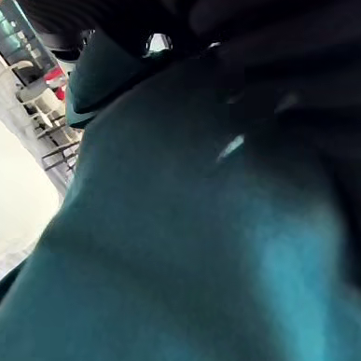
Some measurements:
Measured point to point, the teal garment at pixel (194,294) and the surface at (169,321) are 8 mm apart.
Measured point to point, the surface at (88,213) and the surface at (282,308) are 53 mm apart.
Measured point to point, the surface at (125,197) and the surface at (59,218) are 20 mm apart.
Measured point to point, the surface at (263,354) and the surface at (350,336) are 24 mm apart.
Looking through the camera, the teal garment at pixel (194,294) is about 67 mm away.
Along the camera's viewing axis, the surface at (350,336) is 69 mm out.
